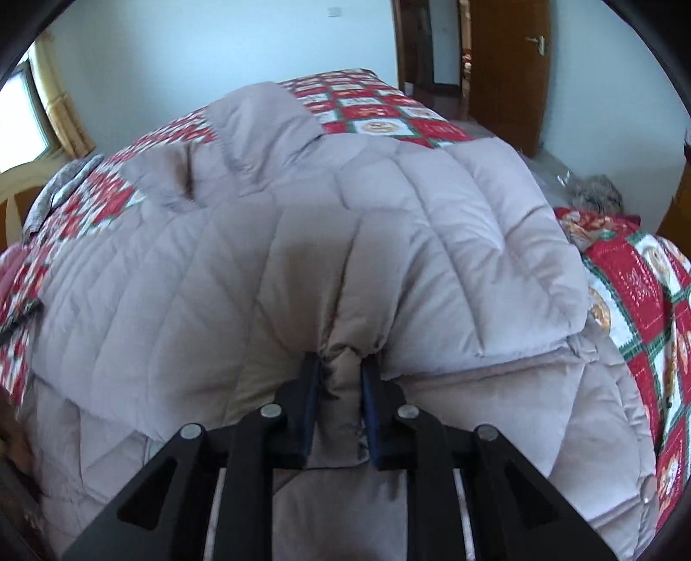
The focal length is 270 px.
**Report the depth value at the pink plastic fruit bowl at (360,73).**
I can't tell, because I don't see any pink plastic fruit bowl.

**Need to know the nearer one: point (374,181) or point (520,375).**
point (520,375)

**In this picture, how far from the camera is the large beige quilted coat at (346,194)?**
Looks like 177 millimeters.

